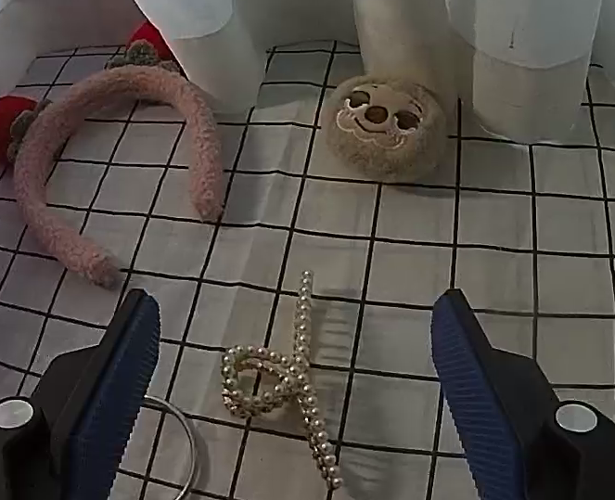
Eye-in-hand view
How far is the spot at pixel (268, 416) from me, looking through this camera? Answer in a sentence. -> The distance between the lens and the spot at pixel (268, 416) is 28.4 cm.
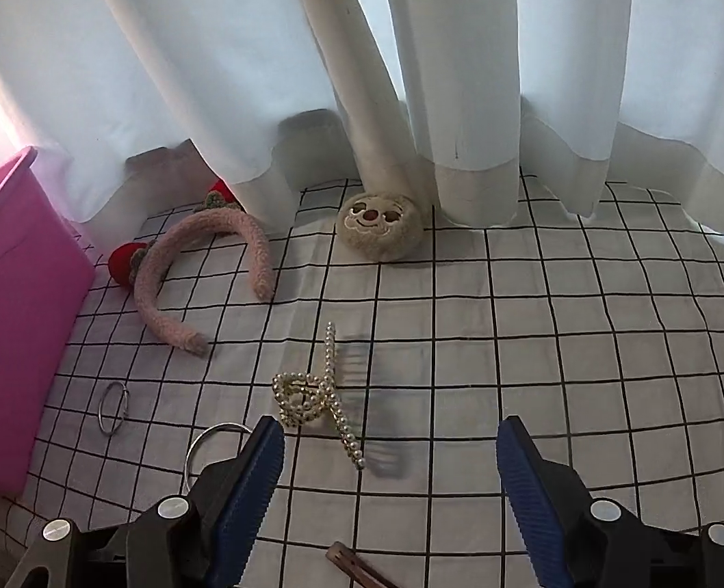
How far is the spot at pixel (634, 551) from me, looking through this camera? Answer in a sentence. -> The distance between the lens and the spot at pixel (634, 551) is 5.3 cm.
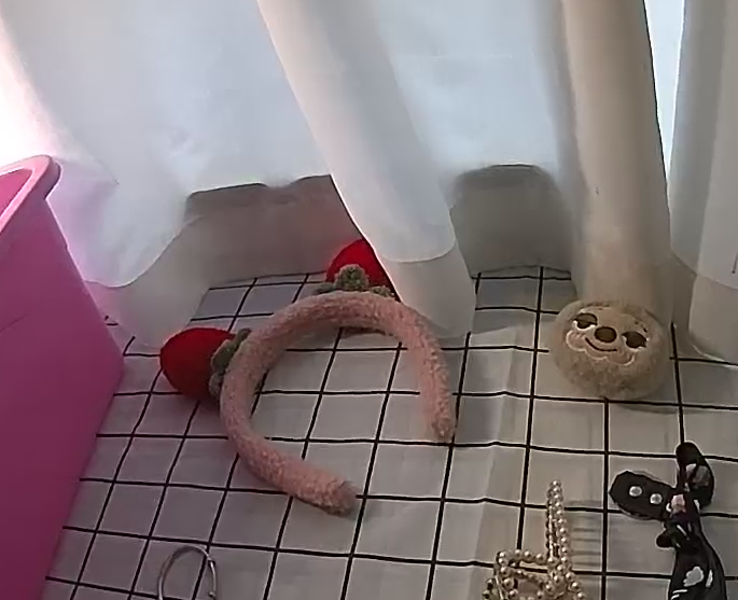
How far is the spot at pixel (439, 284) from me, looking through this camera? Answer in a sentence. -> The distance between the lens and the spot at pixel (439, 284) is 42.6 cm.
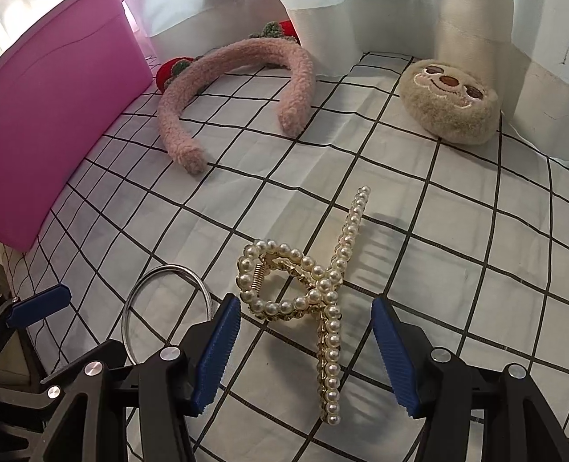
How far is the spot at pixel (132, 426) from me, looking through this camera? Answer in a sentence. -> The distance between the lens and the spot at pixel (132, 426) is 11.6 cm.
